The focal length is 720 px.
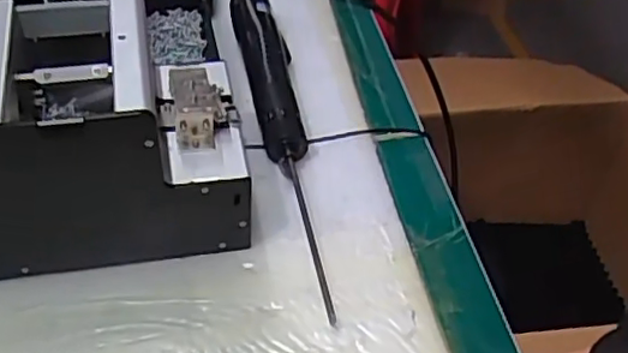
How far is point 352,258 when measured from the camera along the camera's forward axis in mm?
513

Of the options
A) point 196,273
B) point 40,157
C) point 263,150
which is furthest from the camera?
point 263,150

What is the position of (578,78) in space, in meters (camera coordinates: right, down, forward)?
(0.424, -0.157, 1.183)

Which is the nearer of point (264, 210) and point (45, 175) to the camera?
point (45, 175)

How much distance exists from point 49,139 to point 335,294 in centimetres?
21.1

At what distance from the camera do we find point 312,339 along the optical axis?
0.469m

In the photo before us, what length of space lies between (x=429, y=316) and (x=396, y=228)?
7.6 centimetres

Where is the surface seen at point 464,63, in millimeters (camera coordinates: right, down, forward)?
(248, -188, 1216)

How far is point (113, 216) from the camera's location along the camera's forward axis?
0.462m

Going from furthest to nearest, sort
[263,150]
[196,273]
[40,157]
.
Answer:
[263,150], [196,273], [40,157]

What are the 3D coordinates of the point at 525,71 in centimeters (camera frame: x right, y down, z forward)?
(34.4, -17.1, 119.7)

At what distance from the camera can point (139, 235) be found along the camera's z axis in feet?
1.576

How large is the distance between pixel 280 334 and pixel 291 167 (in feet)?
0.450

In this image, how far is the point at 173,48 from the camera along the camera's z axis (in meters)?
0.610

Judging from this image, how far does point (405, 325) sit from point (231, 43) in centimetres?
32.5

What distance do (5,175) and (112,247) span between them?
94mm

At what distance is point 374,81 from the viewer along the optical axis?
2.126ft

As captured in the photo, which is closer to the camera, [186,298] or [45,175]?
[45,175]

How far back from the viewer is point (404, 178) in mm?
582

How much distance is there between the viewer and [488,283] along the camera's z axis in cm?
51.6

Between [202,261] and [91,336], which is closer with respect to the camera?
[91,336]

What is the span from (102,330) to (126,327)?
1.5cm

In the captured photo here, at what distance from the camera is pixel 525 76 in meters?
1.181
